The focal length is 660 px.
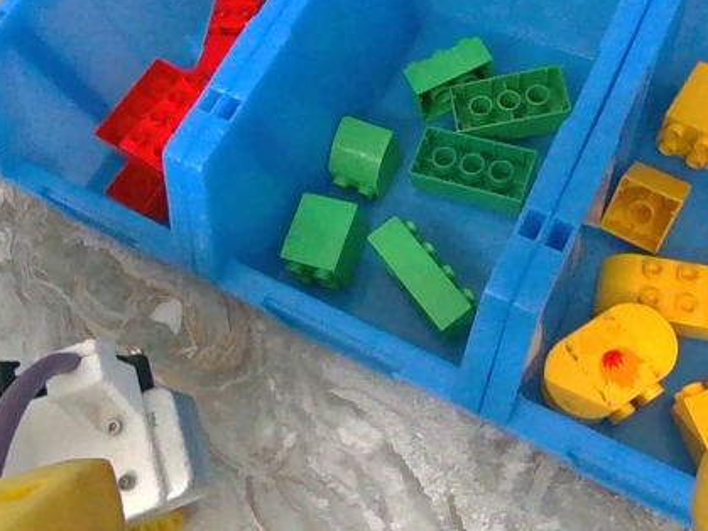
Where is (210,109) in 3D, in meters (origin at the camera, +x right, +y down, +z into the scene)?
(-0.065, -0.071, 0.302)

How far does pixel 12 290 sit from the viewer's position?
0.423m

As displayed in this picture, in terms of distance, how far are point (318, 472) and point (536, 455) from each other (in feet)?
0.360

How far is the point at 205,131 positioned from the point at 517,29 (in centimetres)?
20.7

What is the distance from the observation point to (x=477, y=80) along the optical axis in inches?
14.68

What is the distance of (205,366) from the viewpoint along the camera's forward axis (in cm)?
37.6

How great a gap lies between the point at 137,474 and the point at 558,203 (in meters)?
0.179

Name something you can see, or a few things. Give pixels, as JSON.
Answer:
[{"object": "blue bin", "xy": [367, 323]}]

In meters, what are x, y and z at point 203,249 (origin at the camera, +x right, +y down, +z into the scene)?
(-0.071, -0.008, 0.318)

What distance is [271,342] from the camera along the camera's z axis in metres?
0.372

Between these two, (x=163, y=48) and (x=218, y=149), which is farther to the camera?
(x=163, y=48)

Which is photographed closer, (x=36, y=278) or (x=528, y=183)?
(x=528, y=183)

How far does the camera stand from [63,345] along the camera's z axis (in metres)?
0.402

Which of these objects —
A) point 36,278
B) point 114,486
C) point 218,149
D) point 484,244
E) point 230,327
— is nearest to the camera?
point 114,486

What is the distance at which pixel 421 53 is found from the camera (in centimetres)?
40.8

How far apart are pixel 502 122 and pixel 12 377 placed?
0.859 ft

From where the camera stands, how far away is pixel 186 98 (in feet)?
1.273

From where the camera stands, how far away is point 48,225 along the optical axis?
0.435 m
